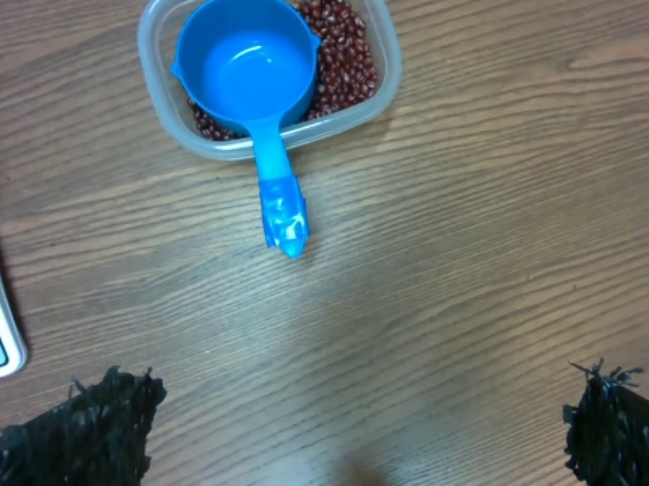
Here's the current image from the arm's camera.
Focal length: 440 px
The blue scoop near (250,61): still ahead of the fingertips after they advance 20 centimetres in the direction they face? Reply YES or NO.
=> YES
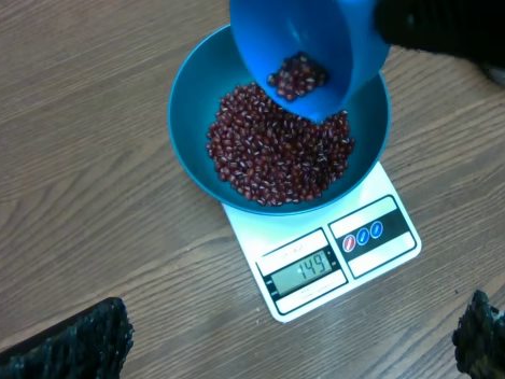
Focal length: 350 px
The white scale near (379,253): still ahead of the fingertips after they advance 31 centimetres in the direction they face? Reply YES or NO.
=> NO
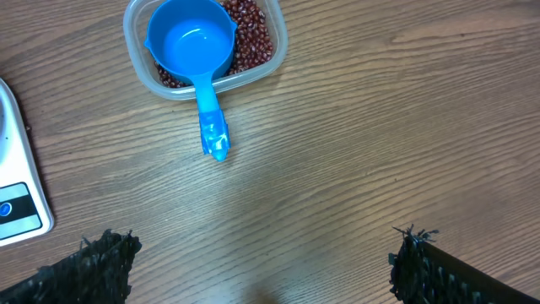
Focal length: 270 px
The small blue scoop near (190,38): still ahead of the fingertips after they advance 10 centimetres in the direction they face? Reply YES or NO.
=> YES
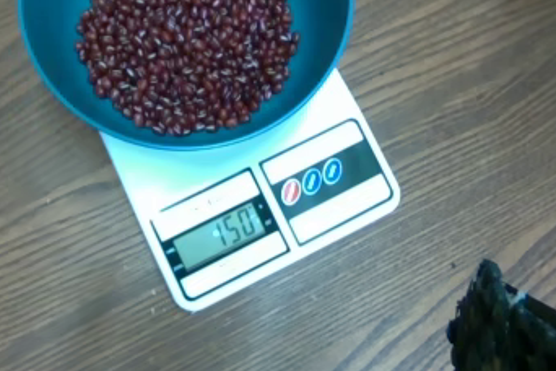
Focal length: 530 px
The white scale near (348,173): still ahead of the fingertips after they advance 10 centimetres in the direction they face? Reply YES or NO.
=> YES
